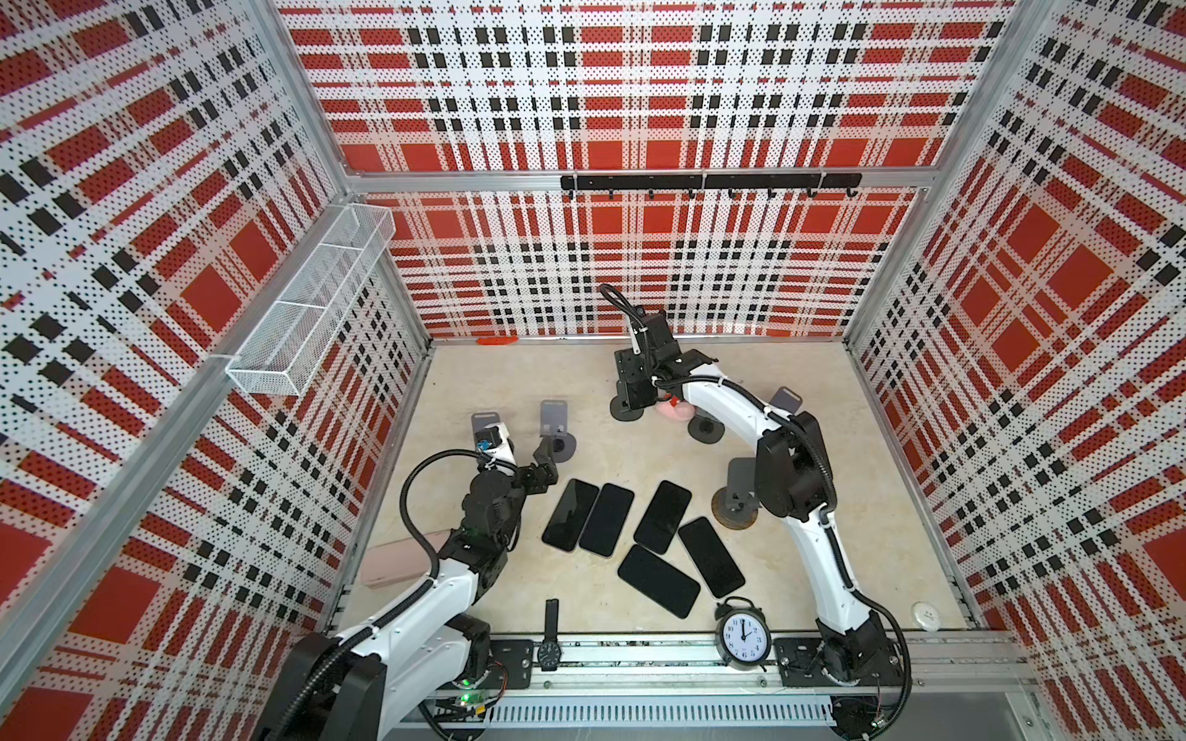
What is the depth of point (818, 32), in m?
0.740
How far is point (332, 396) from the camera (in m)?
0.895
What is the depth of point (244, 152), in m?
0.690
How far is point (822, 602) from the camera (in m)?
0.660
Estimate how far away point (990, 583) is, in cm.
81.9
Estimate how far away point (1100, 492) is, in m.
0.630
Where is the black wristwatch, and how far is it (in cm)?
(550, 651), 76.0 cm
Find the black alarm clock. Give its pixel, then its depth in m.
(742, 634), 0.755 m
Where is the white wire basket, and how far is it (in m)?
(280, 354), 0.695 m
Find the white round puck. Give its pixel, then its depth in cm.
(923, 613), 79.3 cm
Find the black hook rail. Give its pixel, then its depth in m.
(609, 183), 0.894 m
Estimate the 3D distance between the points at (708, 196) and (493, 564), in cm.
81.9
